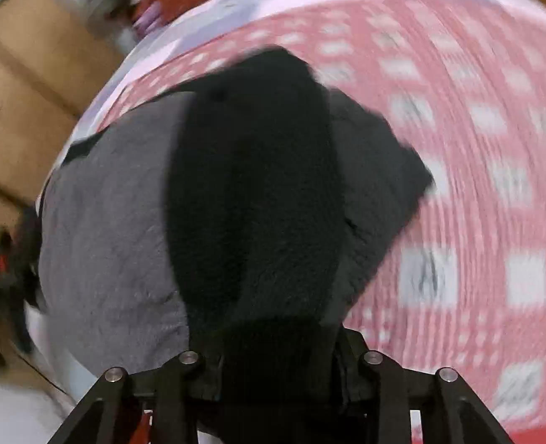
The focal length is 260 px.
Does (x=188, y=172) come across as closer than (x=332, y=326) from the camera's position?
No

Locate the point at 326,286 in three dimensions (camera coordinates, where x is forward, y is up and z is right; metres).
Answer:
(0.098, -0.026, 0.021)

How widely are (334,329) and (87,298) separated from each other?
0.565ft

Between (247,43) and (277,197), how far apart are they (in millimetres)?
462

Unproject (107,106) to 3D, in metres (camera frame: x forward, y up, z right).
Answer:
(0.697, 0.421, -0.590)

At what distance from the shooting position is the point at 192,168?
0.152 meters

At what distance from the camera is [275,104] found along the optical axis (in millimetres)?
145

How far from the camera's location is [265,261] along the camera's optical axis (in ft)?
0.350

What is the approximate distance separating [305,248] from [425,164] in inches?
5.55

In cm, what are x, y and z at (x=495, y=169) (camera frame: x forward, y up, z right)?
(14.6, 4.9, 18.1)

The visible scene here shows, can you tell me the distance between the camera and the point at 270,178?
0.121 m

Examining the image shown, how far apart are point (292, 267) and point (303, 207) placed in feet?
0.090

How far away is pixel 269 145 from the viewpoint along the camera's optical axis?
131mm

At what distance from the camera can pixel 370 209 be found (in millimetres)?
128

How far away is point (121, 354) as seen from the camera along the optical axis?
0.409 ft

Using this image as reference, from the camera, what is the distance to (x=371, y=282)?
0.157 m

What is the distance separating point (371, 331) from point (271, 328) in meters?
0.088

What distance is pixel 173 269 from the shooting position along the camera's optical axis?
132mm

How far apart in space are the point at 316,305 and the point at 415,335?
0.091 metres

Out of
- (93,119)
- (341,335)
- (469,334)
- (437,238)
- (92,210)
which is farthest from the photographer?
(93,119)

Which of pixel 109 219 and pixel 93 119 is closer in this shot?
pixel 109 219

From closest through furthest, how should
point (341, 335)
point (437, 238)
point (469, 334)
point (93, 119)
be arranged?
point (341, 335) < point (469, 334) < point (437, 238) < point (93, 119)
